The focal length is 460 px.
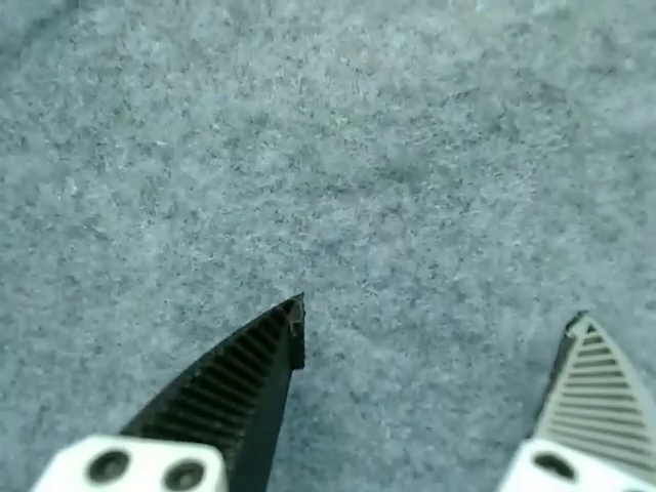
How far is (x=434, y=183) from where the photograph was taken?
129 mm

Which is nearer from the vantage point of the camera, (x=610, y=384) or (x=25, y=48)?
(x=610, y=384)

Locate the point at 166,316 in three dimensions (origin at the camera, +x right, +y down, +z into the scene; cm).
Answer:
(-4.6, 2.0, 13.3)

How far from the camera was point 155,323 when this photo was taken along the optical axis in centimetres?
13.4

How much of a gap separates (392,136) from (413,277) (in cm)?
4.0

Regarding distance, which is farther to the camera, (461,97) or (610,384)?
(461,97)

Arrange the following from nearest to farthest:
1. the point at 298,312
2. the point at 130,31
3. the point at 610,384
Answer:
1. the point at 610,384
2. the point at 298,312
3. the point at 130,31

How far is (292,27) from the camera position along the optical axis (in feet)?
0.439

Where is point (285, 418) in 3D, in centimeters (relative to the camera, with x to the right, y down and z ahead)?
(-1.2, 4.8, 13.0)

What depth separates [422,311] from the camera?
5.05 inches

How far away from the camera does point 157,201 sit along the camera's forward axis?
0.136 m

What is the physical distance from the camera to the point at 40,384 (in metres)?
0.138

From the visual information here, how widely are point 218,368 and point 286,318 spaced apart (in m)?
0.023

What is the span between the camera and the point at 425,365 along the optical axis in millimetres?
128

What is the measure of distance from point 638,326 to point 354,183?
0.084 meters

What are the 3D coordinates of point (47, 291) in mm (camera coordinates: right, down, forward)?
(-84, 13, 139)

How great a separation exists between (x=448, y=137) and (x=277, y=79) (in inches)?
2.02

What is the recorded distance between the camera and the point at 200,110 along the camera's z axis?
5.33 inches

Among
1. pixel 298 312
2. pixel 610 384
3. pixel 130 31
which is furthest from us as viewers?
pixel 130 31

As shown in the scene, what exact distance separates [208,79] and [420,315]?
0.299ft

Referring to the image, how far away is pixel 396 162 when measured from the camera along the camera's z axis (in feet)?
0.425
